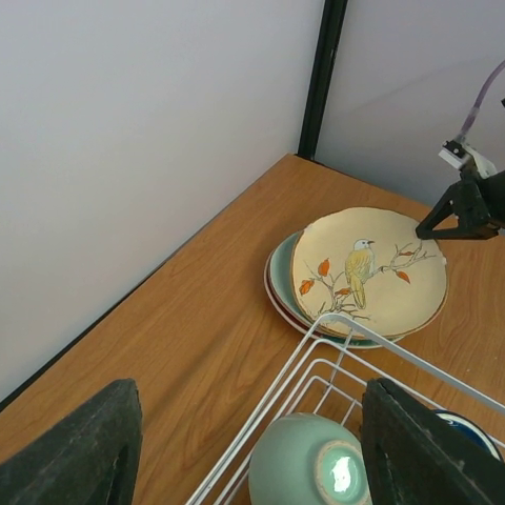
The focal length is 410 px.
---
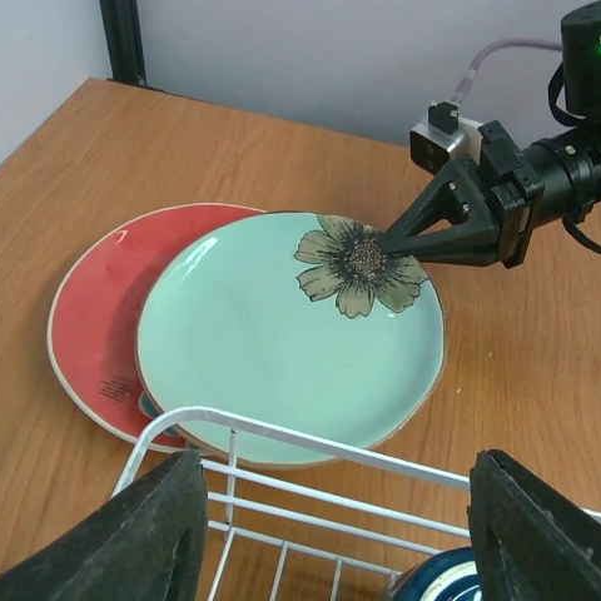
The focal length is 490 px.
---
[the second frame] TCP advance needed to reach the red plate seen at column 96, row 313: 0.224 m
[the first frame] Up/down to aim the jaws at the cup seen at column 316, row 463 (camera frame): Down
